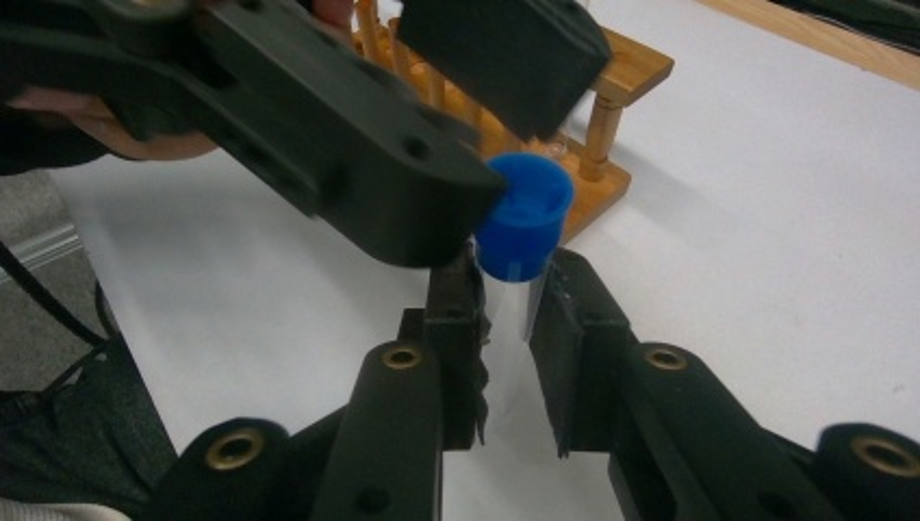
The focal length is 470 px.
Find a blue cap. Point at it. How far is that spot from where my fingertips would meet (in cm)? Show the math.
Where the fingertips would meet: pixel (496, 295), depth ≈ 11.2 cm
Blue cap: pixel (519, 233), depth ≈ 6.5 cm
Ahead = object depth − fingertip depth = 6.5 − 11.2 = -4.7 cm
Right of the fingertips ≈ -0.1 cm
Down from the fingertips ≈ -1.2 cm
Total distance = √(ahead² + right² + down²) = √((-4.7)² + (-0.1)² + (-1.2)²) = 4.9 cm
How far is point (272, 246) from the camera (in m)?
0.258
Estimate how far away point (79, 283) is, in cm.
103.7
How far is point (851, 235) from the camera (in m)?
0.258
